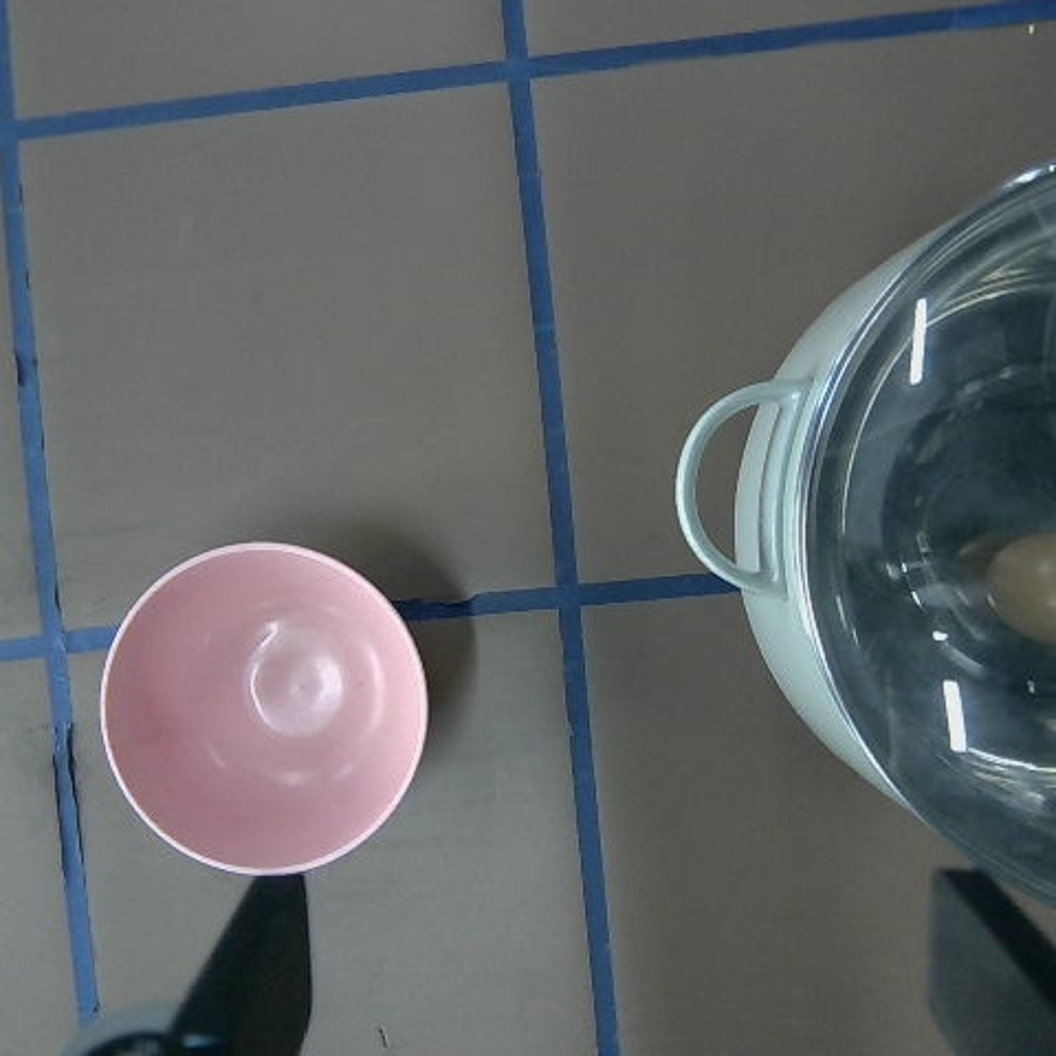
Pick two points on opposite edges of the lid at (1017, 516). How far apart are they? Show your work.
Physical size ≈ 22.1 cm
Opposite edges: (1017, 181), (1017, 883)
Size in pixels = 883 - 181 = 702 px
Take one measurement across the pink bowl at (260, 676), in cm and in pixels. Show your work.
Physical size ≈ 13.3 cm
Opposite edges: (102, 708), (425, 708)
Size in pixels = 425 - 102 = 323 px
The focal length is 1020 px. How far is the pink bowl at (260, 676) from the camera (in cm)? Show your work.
Depth = focal length · physical size / size in pixels = 1020 · 13.3 / 323 = 42.0 cm
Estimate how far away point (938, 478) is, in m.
0.391
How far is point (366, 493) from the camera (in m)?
0.464
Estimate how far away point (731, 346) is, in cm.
45.4
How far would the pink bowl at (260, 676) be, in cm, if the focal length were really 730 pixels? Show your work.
Depth = focal length · physical size / size in pixels = 730 · 13.3 / 323 = 30.1 cm
